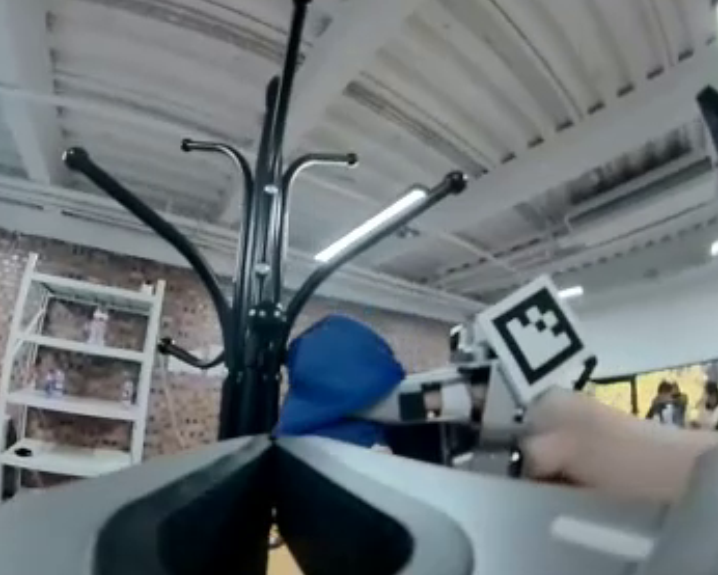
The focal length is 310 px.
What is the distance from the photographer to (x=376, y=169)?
2.326m

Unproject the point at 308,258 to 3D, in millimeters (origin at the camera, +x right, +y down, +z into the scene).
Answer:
(-447, -263, 2786)

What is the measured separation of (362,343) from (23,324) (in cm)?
266.5

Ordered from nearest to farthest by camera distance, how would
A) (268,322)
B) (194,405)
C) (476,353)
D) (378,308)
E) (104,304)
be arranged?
1. (476,353)
2. (268,322)
3. (104,304)
4. (194,405)
5. (378,308)

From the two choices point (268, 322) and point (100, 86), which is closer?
point (268, 322)

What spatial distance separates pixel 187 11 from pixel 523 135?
7.103 feet

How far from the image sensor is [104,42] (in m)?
0.988

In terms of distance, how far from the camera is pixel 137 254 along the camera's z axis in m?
2.197

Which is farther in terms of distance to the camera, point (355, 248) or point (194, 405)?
point (194, 405)

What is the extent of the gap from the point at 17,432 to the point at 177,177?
241.5 cm

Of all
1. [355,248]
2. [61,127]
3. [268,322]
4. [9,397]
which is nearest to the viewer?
[268,322]

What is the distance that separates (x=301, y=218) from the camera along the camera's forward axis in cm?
290.5

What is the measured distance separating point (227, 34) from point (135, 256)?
1938mm

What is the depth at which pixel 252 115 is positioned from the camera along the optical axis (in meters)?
1.714

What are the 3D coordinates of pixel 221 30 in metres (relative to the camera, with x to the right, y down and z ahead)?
(-0.580, -1.269, 1.150)

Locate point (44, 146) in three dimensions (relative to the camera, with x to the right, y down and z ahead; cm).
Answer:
(-190.4, -93.6, 120.7)

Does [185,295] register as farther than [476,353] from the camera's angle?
Yes

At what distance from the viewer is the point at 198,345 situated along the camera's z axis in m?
2.395

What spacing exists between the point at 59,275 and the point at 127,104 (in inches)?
58.91

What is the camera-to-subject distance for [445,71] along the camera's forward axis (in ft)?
5.107

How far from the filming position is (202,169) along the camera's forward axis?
6.940 feet

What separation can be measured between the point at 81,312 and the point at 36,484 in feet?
4.730

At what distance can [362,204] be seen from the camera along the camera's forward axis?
106.58 inches
